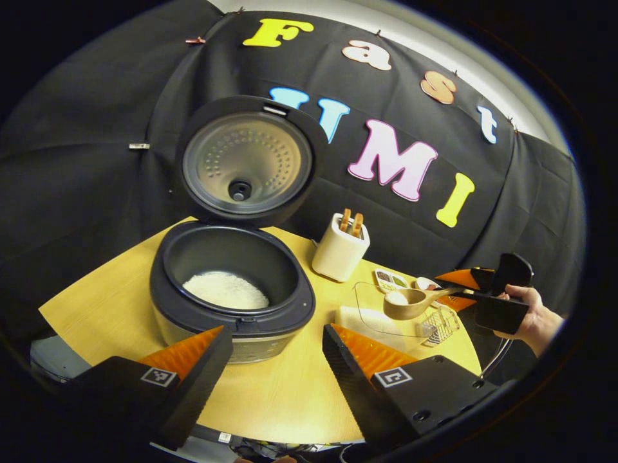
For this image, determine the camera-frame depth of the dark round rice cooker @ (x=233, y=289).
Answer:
337 mm
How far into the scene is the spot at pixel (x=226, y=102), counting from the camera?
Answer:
193 mm
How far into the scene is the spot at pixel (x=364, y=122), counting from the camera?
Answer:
710 mm
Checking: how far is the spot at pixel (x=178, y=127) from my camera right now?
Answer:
657 mm
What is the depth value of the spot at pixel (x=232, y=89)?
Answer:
632 mm
